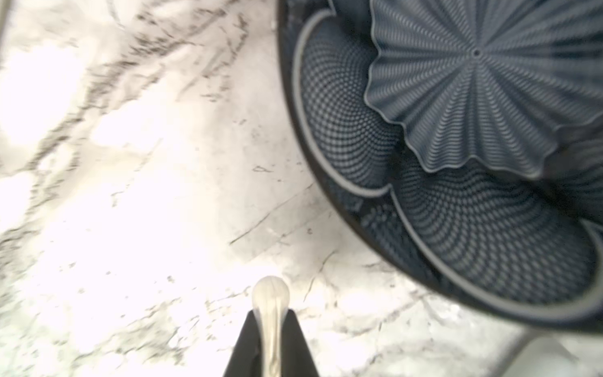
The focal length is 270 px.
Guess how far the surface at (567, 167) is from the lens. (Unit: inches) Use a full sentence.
Along the camera's viewing axis, the surface at (567, 167) is 3.3 in out.

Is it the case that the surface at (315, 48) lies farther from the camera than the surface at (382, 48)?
No.

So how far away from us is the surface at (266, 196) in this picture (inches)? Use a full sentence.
The camera's distance to the surface at (266, 196) comes out to 4.8 in.

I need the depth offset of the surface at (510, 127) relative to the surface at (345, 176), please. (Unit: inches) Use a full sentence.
Seen from the camera, the surface at (510, 127) lies further off than the surface at (345, 176) by about 1.1 in.

